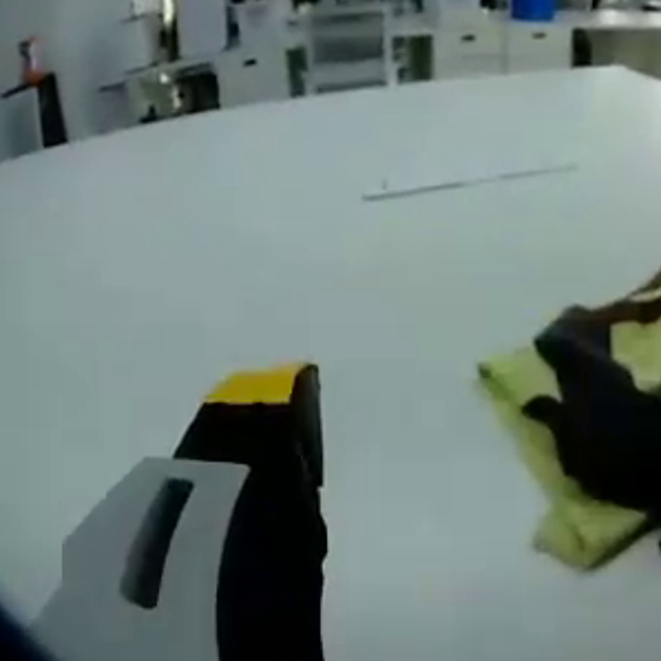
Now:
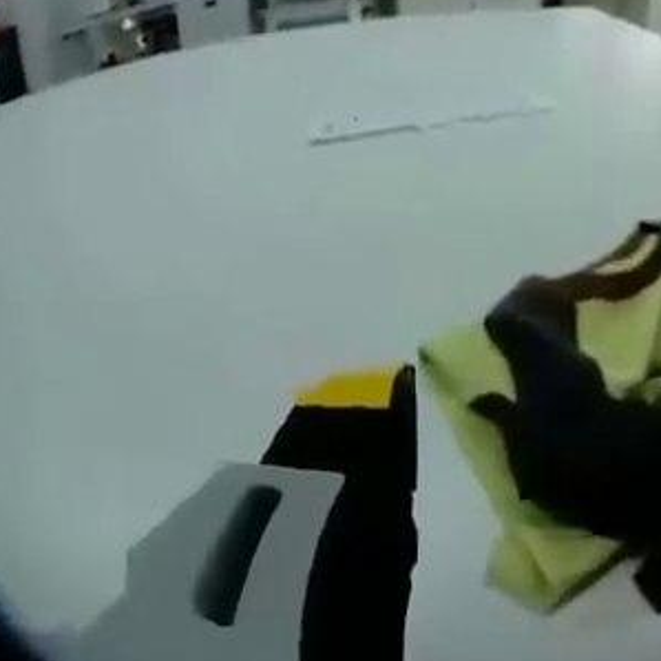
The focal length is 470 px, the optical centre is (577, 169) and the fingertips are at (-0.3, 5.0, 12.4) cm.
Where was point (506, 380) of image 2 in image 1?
[554, 386]
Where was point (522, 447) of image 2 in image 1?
[568, 439]
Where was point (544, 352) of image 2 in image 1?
[588, 364]
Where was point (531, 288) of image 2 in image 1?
[574, 316]
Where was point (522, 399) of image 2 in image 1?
[568, 400]
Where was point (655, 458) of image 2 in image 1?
out of view
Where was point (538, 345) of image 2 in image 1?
[582, 359]
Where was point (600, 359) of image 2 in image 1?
[631, 369]
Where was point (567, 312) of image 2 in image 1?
[604, 333]
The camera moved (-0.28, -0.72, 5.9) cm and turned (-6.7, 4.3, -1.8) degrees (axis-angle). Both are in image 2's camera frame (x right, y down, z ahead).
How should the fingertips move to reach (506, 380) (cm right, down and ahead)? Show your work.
In image 1: (554, 386)
Lens distortion: significant, but it mostly cancels in the depth
Corrected for the turn = (554, 386) rotated by (6.7, -4.3, 1.8) degrees = (515, 322)
Shift in y = 322 - 380 = -58 px
Pixels from centre = 322 - 169 = 153 px
Depth = (focal length * move down - pixels from centre * move ahead) / shift = (470 * (-0.72) - 153 * 5.9) / (-58) = (-338.4 - 902.7) / (-58) = -1241.1 / (-58) = 21.4 cm
Right of the camera: about -3.5 cm
Down from the camera: about 10.4 cm
Offset = (right, down, depth) - fingertips = (-3.5, 10.4, 21.4) - (-0.3, 5.0, 12.4) = (-3.2, 5.4, 9.0) cm
Between the fingers? no
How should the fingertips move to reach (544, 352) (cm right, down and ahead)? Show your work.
In image 1: (588, 364)
Lens distortion: small
Corrected for the turn = (588, 364) rotated by (6.7, -4.3, 1.8) degrees = (548, 302)
Shift in y = 302 - 352 = -50 px
Pixels from centre = 302 - 169 = 133 px
Depth = (focal length * move down - pixels from centre * move ahead) / shift = (470 * (-0.72) - 133 * 5.9) / (-50) = (-338.4 - 784.7) / (-50) = -1123.1 / (-50) = 22.5 cm
Right of the camera: about -1.7 cm
Down from the camera: about 9.3 cm
Offset = (right, down, depth) - fingertips = (-1.7, 9.3, 22.5) - (-0.3, 5.0, 12.4) = (-1.4, 4.3, 10.1) cm
Between the fingers? no
